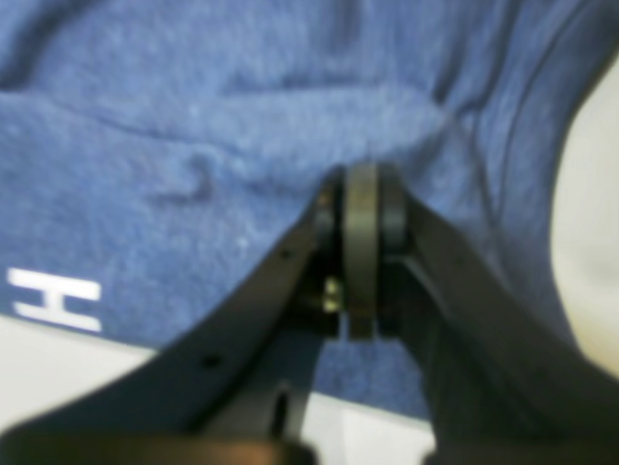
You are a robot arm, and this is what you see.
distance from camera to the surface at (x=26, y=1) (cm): 17.9
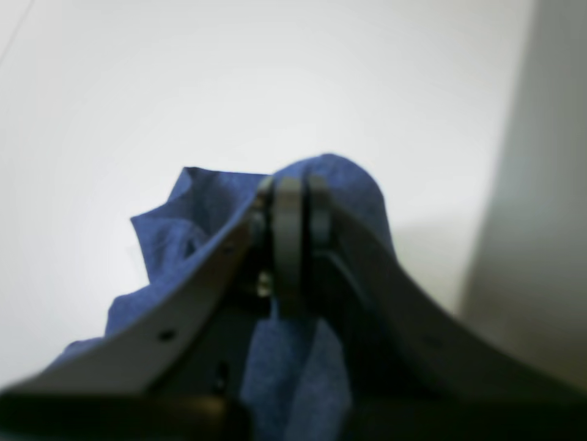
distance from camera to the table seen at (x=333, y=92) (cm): 26.6
